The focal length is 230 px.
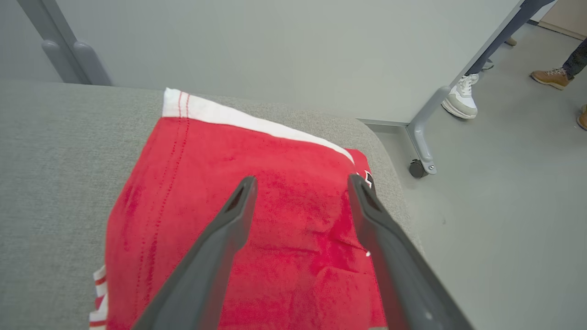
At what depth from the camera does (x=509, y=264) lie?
2.100ft

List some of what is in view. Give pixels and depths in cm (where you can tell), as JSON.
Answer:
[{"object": "small dark caster", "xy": [416, 168], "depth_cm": 77.7}, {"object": "pale grey partition panel", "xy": [275, 45], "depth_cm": 53.2}, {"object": "tan shoe", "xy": [550, 77]}]

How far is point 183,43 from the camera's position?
50.9cm

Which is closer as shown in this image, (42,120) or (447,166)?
(42,120)

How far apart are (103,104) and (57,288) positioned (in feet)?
0.644

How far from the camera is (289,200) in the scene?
0.152 metres

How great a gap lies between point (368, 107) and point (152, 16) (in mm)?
605

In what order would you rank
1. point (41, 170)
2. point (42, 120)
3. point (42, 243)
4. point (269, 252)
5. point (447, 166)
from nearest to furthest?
point (269, 252)
point (42, 243)
point (41, 170)
point (42, 120)
point (447, 166)

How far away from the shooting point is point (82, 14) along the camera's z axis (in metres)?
0.435

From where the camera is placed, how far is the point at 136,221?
0.412 ft

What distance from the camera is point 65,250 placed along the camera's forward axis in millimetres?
162

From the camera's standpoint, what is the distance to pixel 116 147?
0.221 meters

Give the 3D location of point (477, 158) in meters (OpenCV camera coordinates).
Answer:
(0.731, -0.022, 0.879)

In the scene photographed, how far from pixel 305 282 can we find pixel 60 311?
166 mm

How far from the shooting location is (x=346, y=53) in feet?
1.847

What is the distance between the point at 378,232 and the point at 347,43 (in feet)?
1.875

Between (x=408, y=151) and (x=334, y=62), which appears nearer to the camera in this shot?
(x=334, y=62)

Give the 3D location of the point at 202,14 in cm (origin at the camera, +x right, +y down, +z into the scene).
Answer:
(-18.7, -31.1, 46.1)
